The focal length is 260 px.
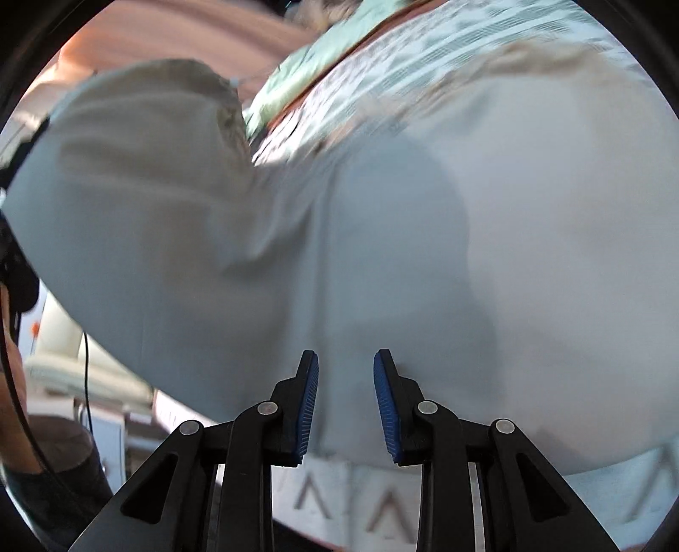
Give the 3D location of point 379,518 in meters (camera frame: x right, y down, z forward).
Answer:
(0.019, 0.125, 0.106)

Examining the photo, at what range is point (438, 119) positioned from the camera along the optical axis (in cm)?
18.1

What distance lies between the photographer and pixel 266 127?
784 millimetres

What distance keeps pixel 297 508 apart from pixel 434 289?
185mm

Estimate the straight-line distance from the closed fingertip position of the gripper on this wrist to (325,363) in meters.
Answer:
0.05

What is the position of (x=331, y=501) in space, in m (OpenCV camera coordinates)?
(-0.009, 0.134, 0.132)

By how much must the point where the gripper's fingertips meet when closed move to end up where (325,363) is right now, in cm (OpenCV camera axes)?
(-1.4, 1.1, 4.7)

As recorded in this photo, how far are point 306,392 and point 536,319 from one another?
4.00 inches

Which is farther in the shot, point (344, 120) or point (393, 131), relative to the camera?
point (344, 120)

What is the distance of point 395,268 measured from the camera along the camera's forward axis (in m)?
0.16

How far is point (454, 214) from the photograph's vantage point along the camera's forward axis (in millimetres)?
144

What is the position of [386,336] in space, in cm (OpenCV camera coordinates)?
(2.4, 2.4, 14.8)

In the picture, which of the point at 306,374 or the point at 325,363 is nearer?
the point at 306,374

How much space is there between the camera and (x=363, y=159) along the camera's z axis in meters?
0.24

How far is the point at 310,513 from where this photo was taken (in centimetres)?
13.9

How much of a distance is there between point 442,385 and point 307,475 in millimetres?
117

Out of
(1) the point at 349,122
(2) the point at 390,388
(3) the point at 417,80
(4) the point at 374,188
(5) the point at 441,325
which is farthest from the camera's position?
(1) the point at 349,122

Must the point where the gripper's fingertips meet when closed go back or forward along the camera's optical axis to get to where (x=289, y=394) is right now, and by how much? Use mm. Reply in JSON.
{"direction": "back", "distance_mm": 44}

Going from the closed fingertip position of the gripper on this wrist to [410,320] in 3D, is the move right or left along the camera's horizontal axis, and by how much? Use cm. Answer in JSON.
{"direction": "right", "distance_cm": 3.5}

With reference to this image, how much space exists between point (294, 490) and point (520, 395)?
0.552ft

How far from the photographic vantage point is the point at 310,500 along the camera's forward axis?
14.3 centimetres

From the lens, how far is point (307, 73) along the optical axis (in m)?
0.71

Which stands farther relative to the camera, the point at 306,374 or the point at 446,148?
the point at 446,148

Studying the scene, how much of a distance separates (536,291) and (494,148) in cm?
10.5

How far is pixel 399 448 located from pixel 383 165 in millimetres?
220

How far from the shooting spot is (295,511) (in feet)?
0.49

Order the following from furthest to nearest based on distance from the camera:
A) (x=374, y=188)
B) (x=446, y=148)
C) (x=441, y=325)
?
(x=374, y=188) > (x=446, y=148) > (x=441, y=325)
